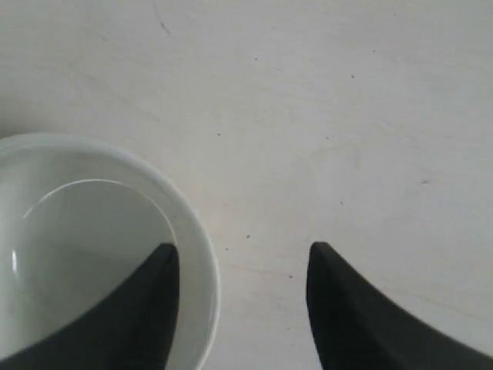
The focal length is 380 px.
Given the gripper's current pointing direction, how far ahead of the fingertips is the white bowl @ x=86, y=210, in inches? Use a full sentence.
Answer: In the pointing direction, the distance still to close between the jaws and the white bowl @ x=86, y=210 is 3 inches.
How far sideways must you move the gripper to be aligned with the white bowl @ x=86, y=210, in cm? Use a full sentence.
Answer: The lateral offset of the white bowl @ x=86, y=210 from the gripper fingertips is 8 centimeters left.
